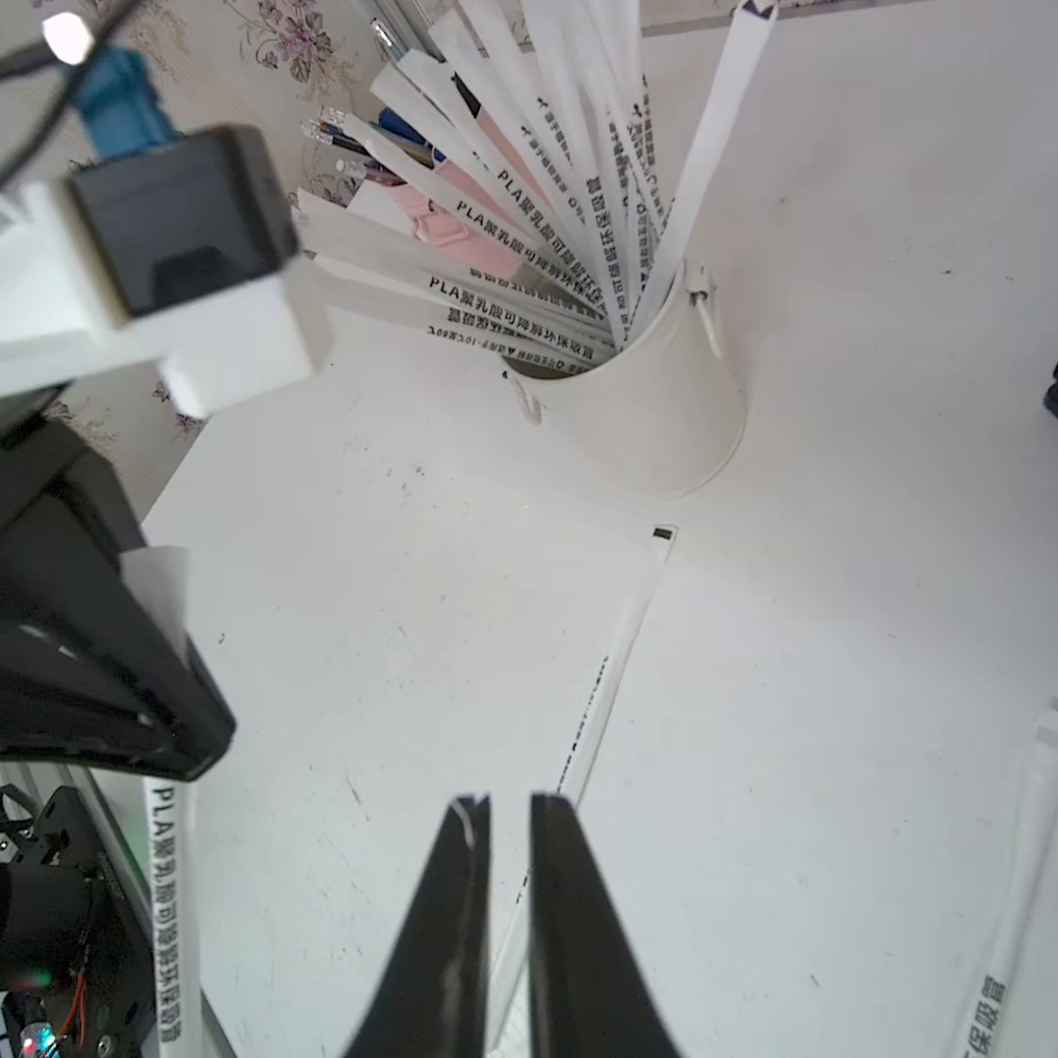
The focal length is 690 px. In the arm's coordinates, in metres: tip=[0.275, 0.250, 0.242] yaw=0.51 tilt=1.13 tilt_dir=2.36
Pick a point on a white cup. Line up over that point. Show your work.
White cup: pixel (652, 412)
Spot straight below the gripper: (808, 905)
Offset right in the picture ~ -0.012 m
Offset up in the picture ~ 0.177 m
Picture right, in the arm's axes = (cos(yaw), sin(yaw)) = (cos(0.51), sin(0.51)) = (0.873, 0.488)
Picture up, in the arm's axes = (-sin(yaw), cos(yaw)) = (-0.488, 0.873)
Move = offset right * picture right + offset up * picture up = -0.012 * (0.873, 0.488) + 0.177 * (-0.488, 0.873) = (-0.097, 0.149) m
Goal = tip + move = (0.275, 0.250) + (-0.097, 0.149) = (0.178, 0.399) m
Distance to move = sqrt((-0.097)**2 + 0.149**2) = 0.178 m
Lined up already (within 0.02 m)? 0.178 >= 0.02, so no
